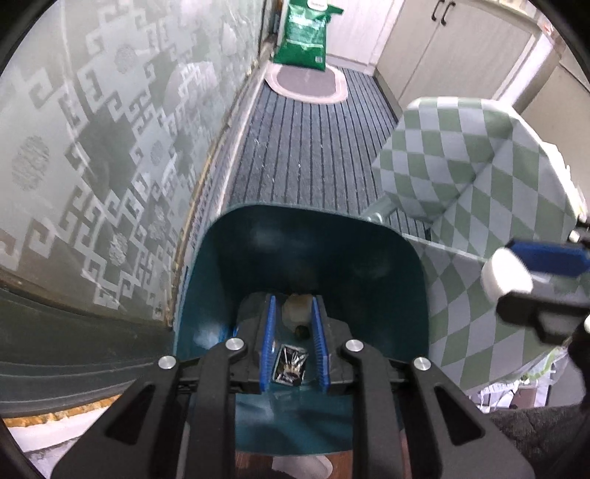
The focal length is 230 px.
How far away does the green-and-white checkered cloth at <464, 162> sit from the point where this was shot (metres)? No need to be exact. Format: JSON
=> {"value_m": 0.17}
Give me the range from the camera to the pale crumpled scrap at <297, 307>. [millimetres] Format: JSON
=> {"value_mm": 433}
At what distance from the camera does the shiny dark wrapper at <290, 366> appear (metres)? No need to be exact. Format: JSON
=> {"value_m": 0.38}
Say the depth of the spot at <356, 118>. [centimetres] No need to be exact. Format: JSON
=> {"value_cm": 77}
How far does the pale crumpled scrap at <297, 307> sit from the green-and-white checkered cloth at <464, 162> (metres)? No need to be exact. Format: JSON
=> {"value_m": 0.37}
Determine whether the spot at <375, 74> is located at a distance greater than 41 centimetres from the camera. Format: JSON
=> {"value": true}
